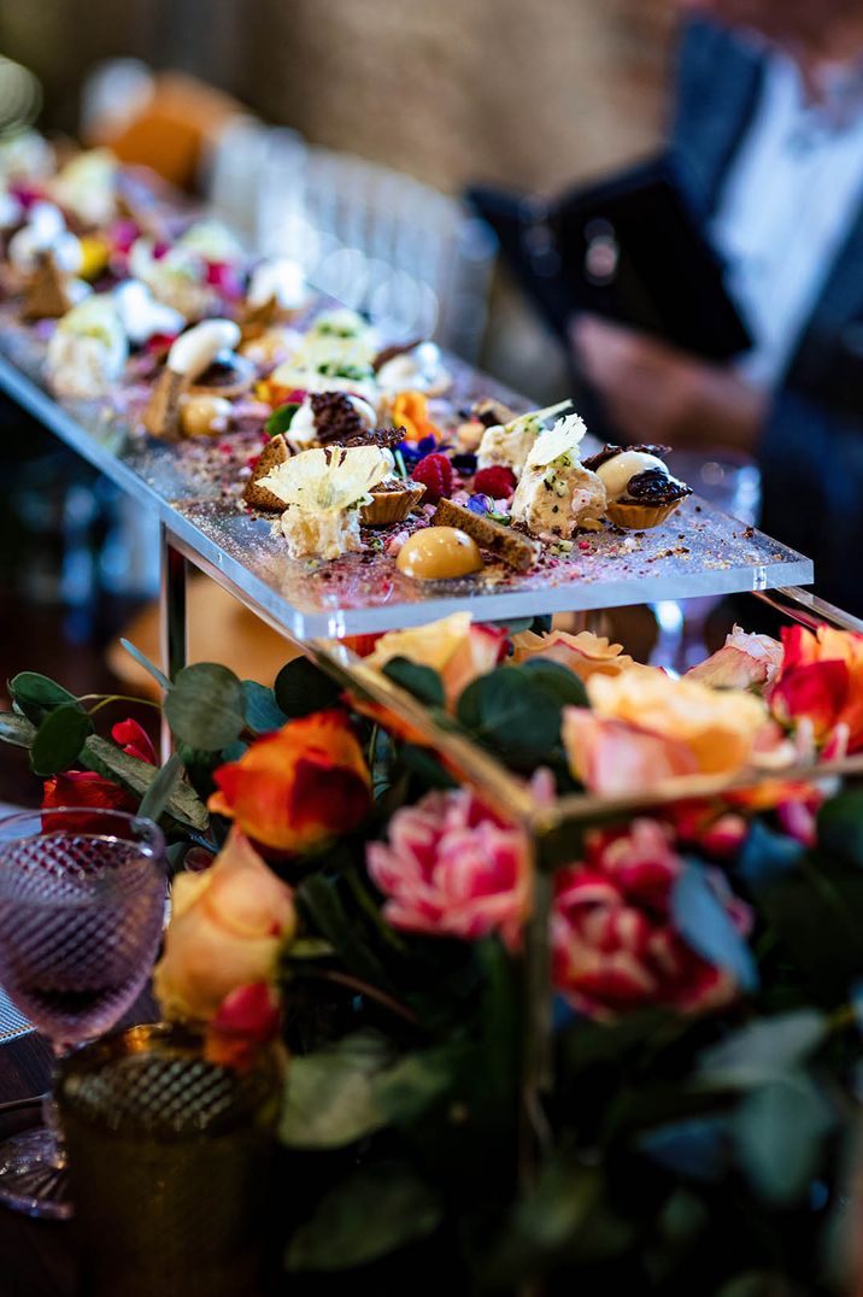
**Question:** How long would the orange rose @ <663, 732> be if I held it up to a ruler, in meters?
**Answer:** approx. 0.09 m

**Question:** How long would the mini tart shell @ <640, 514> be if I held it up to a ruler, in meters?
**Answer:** approx. 0.04 m

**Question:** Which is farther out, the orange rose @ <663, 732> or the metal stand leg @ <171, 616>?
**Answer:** the metal stand leg

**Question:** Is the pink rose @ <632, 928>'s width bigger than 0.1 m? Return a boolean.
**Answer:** false

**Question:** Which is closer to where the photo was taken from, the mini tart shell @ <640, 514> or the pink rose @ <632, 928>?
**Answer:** the pink rose

